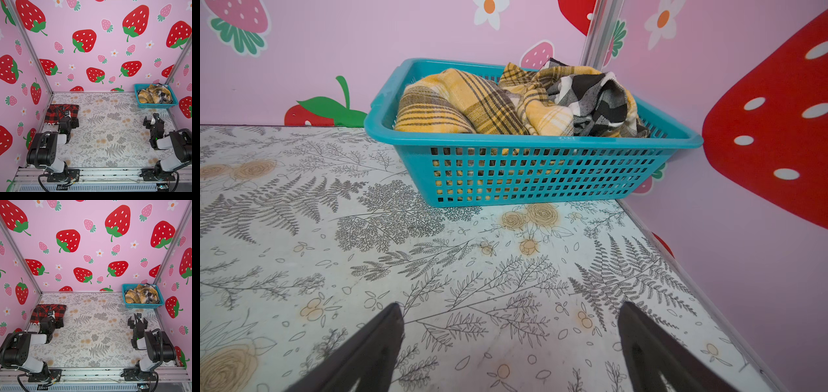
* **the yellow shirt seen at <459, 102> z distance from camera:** 23.6 centimeters
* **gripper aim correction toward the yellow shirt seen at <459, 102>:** left by 5.2 centimeters and up by 6.1 centimeters
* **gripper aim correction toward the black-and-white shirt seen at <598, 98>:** right by 9.8 centimeters and up by 6.4 centimeters
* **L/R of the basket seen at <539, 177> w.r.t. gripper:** right
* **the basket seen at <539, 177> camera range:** 24.4 centimeters
